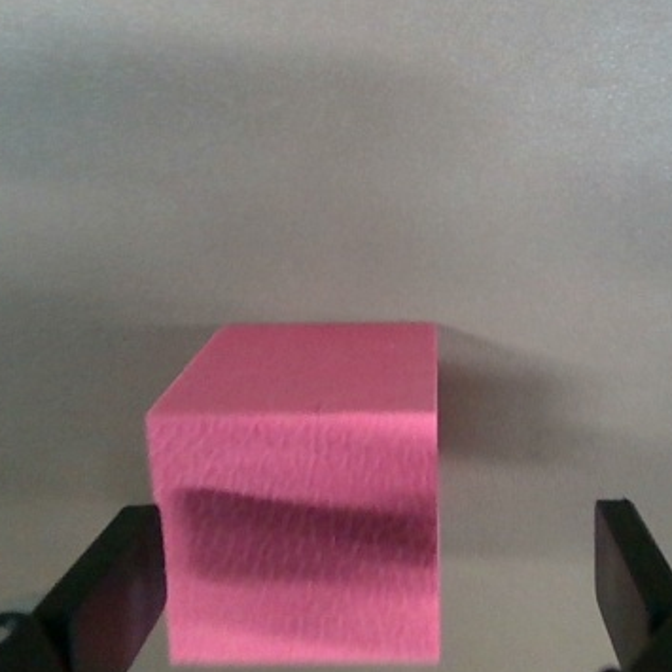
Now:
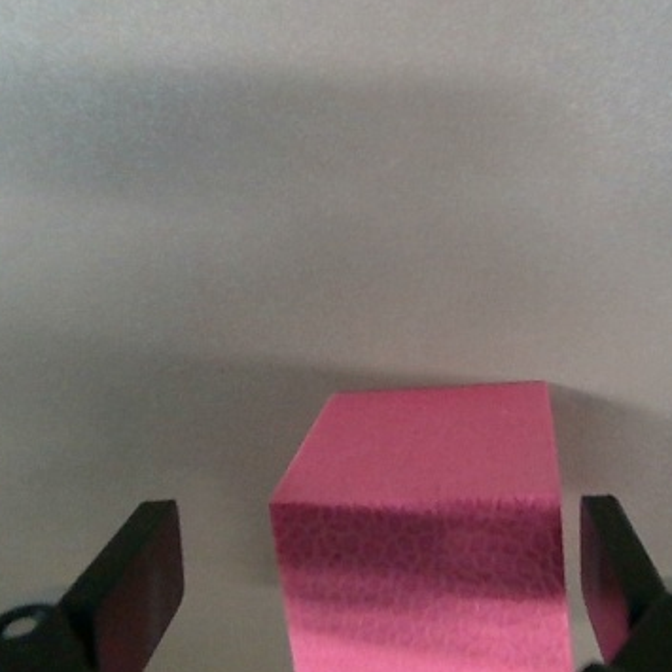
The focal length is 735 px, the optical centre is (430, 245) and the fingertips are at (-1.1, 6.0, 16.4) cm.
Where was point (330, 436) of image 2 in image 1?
[218, 360]
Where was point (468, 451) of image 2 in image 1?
[353, 377]
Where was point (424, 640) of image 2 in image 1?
[294, 560]
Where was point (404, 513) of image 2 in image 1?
[283, 427]
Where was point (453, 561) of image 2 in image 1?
[328, 477]
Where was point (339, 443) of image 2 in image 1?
[226, 366]
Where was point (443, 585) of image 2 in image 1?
[317, 502]
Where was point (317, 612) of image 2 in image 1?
[187, 529]
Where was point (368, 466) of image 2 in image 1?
[252, 386]
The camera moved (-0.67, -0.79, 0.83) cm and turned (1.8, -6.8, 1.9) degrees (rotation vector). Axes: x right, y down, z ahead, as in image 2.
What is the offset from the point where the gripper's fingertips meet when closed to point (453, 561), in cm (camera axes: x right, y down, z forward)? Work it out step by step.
In image 1: (328, 477)
Lens distortion: small
With the camera's turn undone = (328, 477) rotated by (-1.8, 6.8, -1.9) degrees = (423, 502)
Shift in y = 502 - 561 = -59 px
Pixels from centre = 502 - 245 = 257 px
Depth = (focal length · move down - pixels from centre · move ahead) / shift = (735 · (-0.79) - 257 · 0.83) / (-59) = (-580.65 - 213.31) / (-59) = -793.96 / (-59) = 13.5 cm
Right of the camera = (x - centre x) · depth / focal length = (453 - 430) · 13.5 / 735 = 0.4 cm
Down from the camera = (y - centre y) · depth / focal length = (561 - 245) · 13.5 / 735 = 5.8 cm
From the fingertips = (right, down, depth) - fingertips = (0.4, 5.8, 13.5) - (-1.1, 6.0, 16.4) = (1.5, -0.2, -2.9) cm
If I closed now, would that point be between the fingertips? maybe
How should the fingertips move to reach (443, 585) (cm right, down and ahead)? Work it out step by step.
In image 1: (317, 502)
Lens distortion: small
With the camera's turn undone = (317, 502) rotated by (-1.8, 6.8, -1.9) degrees = (413, 528)
Shift in y = 528 - 585 = -57 px
Pixels from centre = 528 - 245 = 283 px
Depth = (focal length · move down - pixels from centre · move ahead) / shift = (735 · (-0.79) - 283 · 0.83) / (-57) = (-580.65 - 234.89) / (-57) = -815.54 / (-57) = 14.3 cm
Right of the camera = (x - centre x) · depth / focal length = (443 - 430) · 14.3 / 735 = 0.3 cm
Down from the camera = (y - centre y) · depth / focal length = (585 - 245) · 14.3 / 735 = 6.6 cm
From the fingertips = (right, down, depth) - fingertips = (0.3, 6.6, 14.3) - (-1.1, 6.0, 16.4) = (1.4, 0.6, -2.1) cm
If I closed now, would that point be between the fingertips? yes
